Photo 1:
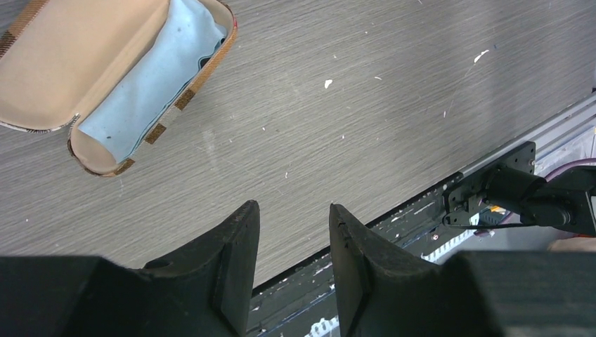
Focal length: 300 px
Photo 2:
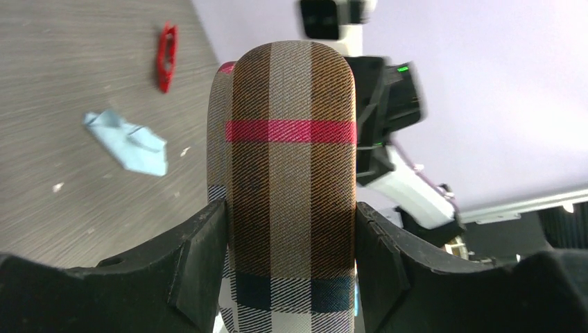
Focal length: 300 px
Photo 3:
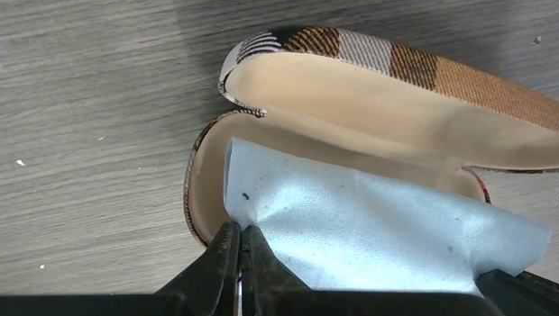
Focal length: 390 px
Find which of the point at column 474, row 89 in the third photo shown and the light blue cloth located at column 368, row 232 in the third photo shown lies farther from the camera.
The light blue cloth located at column 368, row 232 in the third photo shown.

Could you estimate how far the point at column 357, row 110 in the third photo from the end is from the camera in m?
0.343 m.

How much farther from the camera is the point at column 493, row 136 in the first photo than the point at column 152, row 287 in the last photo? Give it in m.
0.232 m.

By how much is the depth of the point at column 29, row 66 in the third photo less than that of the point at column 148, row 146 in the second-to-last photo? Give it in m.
0.339 m.

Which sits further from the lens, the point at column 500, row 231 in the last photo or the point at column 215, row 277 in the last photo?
The point at column 500, row 231 in the last photo.

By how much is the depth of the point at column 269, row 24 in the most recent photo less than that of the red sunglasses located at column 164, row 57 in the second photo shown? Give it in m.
0.413 m.

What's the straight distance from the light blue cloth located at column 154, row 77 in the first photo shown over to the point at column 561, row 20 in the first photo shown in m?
0.566 m.

